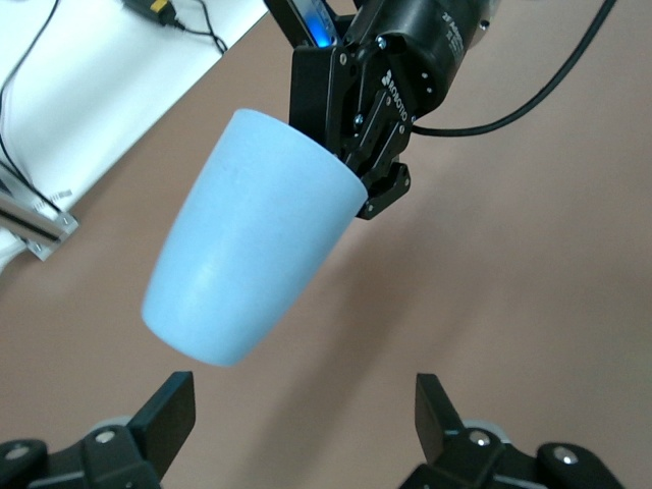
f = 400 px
Compare the depth of the spot at pixel (142,382) and the spot at pixel (173,237). Which is farther? Answer: the spot at pixel (142,382)
Say which is more distant from the camera: the spot at pixel (230,336) or the spot at pixel (46,418). Answer: the spot at pixel (46,418)
Say how far the spot at pixel (173,237) is from the spot at pixel (169,143). Answer in mm. Answer: 572 mm
Distance between the spot at pixel (288,28) and the spot at pixel (230,336) please
Answer in mm. Answer: 206 mm
So how far away from us is the spot at pixel (47,436) in this picture, in mm? Answer: 549 mm
What depth would a depth sensor at the camera report for the spot at pixel (169,143), in mm? Answer: 688 mm
